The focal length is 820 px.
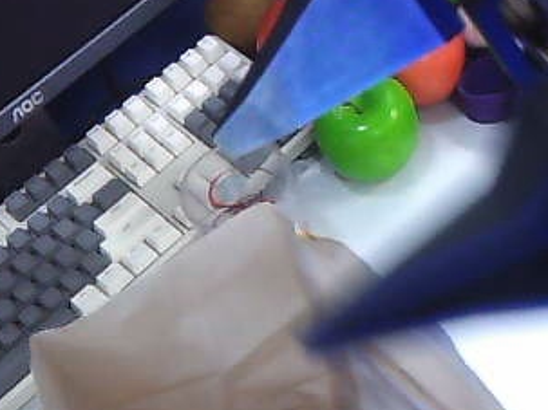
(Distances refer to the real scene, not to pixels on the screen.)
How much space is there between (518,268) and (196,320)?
0.568 ft

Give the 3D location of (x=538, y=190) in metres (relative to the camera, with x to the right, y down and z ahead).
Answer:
(0.055, -0.003, 0.168)

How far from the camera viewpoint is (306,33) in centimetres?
22.6

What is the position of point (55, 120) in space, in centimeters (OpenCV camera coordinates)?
(-17.7, -6.7, 70.8)

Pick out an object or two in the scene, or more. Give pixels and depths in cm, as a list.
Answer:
- bag (170, 403): 34.1 cm

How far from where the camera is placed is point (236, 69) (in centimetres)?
70.5

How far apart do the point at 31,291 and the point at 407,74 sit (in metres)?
0.329

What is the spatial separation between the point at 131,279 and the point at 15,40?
18.5 centimetres

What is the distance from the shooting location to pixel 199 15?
2.483 ft

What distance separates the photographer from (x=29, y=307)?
620mm

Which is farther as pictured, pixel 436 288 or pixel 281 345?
pixel 281 345

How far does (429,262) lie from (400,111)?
1.500 feet

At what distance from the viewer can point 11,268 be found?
641 mm

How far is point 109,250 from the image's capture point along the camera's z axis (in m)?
0.636

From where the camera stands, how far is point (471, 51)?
66.6 cm

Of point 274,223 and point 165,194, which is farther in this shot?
point 165,194

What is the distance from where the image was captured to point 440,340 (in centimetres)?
25.9

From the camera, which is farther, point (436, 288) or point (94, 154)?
point (94, 154)
